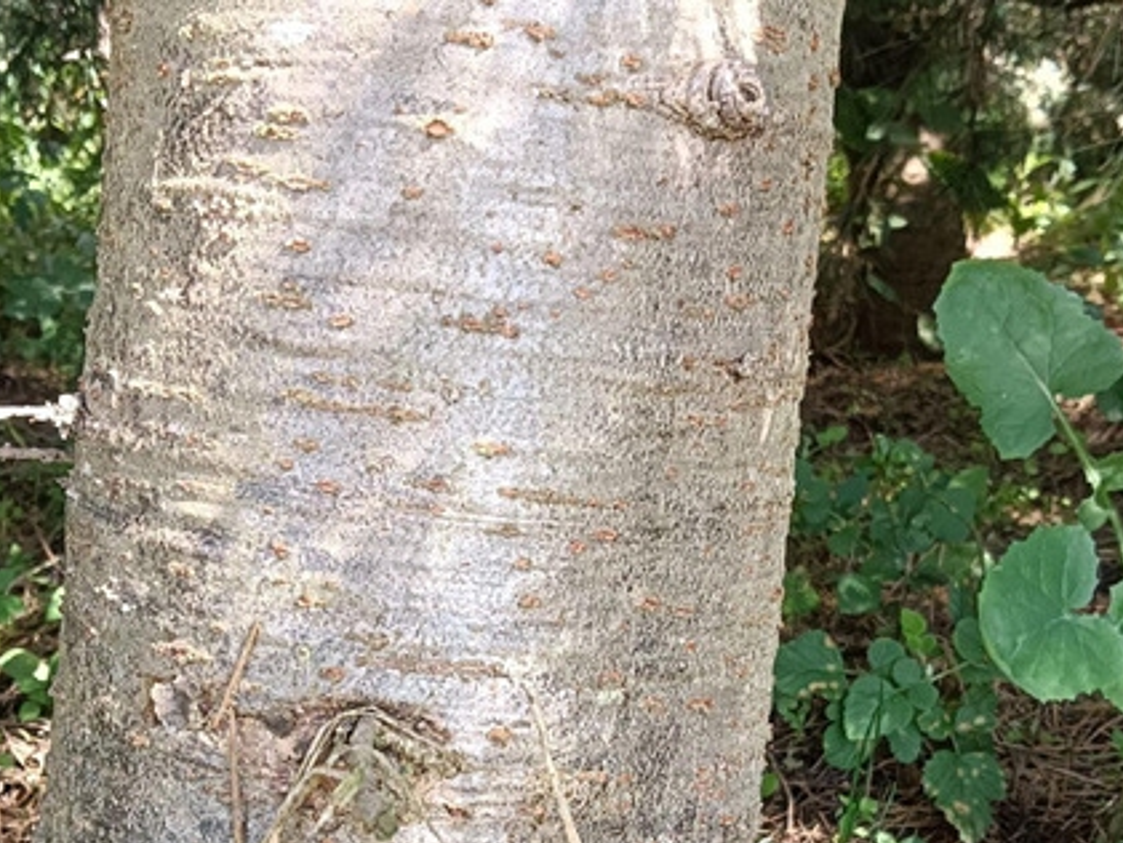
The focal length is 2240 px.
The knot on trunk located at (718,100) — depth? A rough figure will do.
27 inches.
